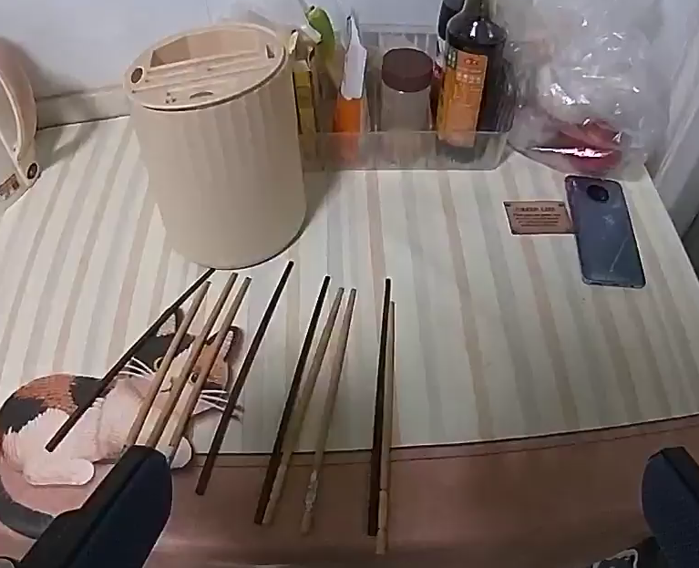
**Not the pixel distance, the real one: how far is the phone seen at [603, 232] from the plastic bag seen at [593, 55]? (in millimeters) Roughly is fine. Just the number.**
199

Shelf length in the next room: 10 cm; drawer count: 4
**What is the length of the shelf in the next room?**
10 cm

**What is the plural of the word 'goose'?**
The plural of 'goose' is 'geese'.

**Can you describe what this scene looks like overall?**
A table with a striped cover and a picture of a cat has several light and dark chopsticks spread across its front. Behind them are a beige ribbed container, a clear bin holding bottles and packets, and a clear plastic bag. A phone lies on the right beside a small brown label, and two dark gripper fingers show at the bottom.

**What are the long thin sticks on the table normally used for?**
They look like chopsticks, which are normally used for picking up food.

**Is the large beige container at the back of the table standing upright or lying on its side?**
It is standing upright.

